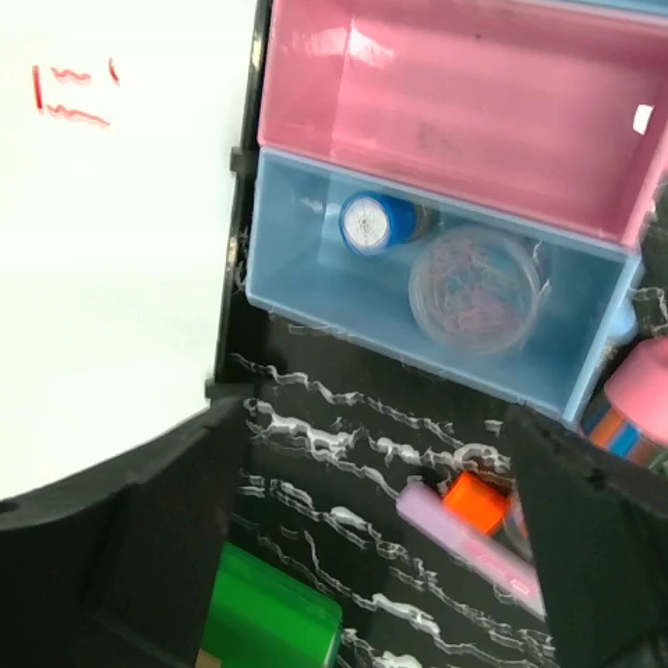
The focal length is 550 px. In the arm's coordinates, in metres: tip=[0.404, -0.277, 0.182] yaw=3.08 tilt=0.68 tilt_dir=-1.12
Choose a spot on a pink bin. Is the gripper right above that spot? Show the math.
Pink bin: at (494, 96)
Where the gripper would land: (473, 314)
Error right in the image: about -0.005 m (measured in the arm's xy plane; from this camera angle, the point appears right of the landing spot)
Error up in the image: about 0.101 m
Image right, in the arm's axes = (cos(yaw), sin(yaw)) = (cos(3.08), sin(3.08)) = (-0.998, 0.062)
Image up, in the arm's axes = (-sin(yaw), cos(yaw)) = (-0.062, -0.998)
Move = error right * image right + error up * image up = -0.005 * (-0.998, 0.062) + 0.101 * (-0.062, -0.998) = (-0.001, -0.101) m
Goal = tip + move = (0.404, -0.277) + (-0.001, -0.101) = (0.403, -0.378) m
Length of the move = sqrt((-0.001)^2 + (-0.101)^2) = 0.101 m
Lined up (within 0.02 m)? 0.101 >= 0.02, so no
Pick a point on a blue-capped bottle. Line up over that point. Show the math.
Blue-capped bottle: at (375, 222)
Where the gripper would land: (473, 314)
Error right in the image: about -0.042 m
Error up in the image: about 0.043 m
Image right, in the arm's axes = (cos(yaw), sin(yaw)) = (cos(3.08), sin(3.08)) = (-0.998, 0.062)
Image up, in the arm's axes = (-sin(yaw), cos(yaw)) = (-0.062, -0.998)
Move = error right * image right + error up * image up = -0.042 * (-0.998, 0.062) + 0.043 * (-0.062, -0.998) = (0.039, -0.046) m
Goal = tip + move = (0.404, -0.277) + (0.039, -0.046) = (0.443, -0.323) m
Length of the move = sqrt(0.039^2 + (-0.046)^2) = 0.060 m
Lined up to begin with (within 0.02 m)? 0.060 >= 0.02, so no
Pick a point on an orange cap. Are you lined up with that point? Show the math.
Orange cap: at (473, 518)
Where the gripper would land: (473, 314)
Error right in the image: about -0.001 m
Error up in the image: about -0.135 m
Image right, in the arm's axes = (cos(yaw), sin(yaw)) = (cos(3.08), sin(3.08)) = (-0.998, 0.062)
Image up, in the arm's axes = (-sin(yaw), cos(yaw)) = (-0.062, -0.998)
Move = error right * image right + error up * image up = -0.001 * (-0.998, 0.062) + (-0.135) * (-0.062, -0.998) = (0.009, 0.135) m
Goal = tip + move = (0.404, -0.277) + (0.009, 0.135) = (0.413, -0.142) m
Length of the move = sqrt(0.009^2 + 0.135^2) = 0.135 m
Lined up (within 0.02 m)? 0.135 >= 0.02, so no
